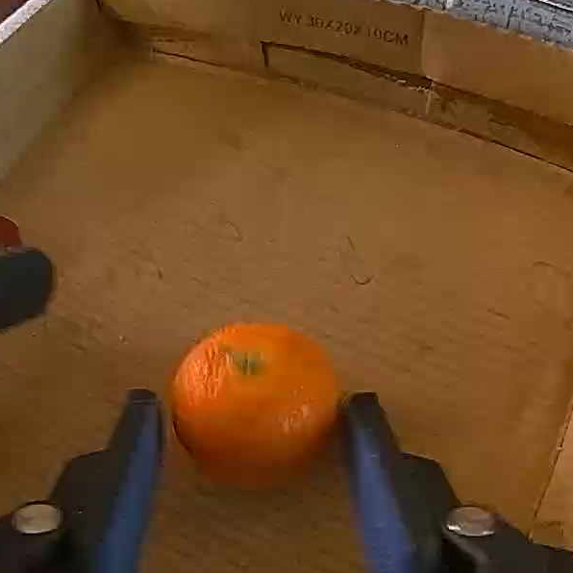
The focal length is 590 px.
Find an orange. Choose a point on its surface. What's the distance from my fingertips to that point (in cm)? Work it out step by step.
Where the fingertips would meet: pixel (251, 417), depth ≈ 12.9 cm
Orange: pixel (255, 404), depth ≈ 10.7 cm
Forward = object depth − fingertip depth = 10.7 − 12.9 = -2.2 cm
Right of the fingertips ≈ 0.0 cm
Down from the fingertips ≈ -0.9 cm
Distance = √(forward² + right² + down²) = √((-2.2)² + 0.0² + (-0.9)²) = 2.4 cm
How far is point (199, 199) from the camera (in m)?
0.174
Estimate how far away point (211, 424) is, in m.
0.109
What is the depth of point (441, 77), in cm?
16.1
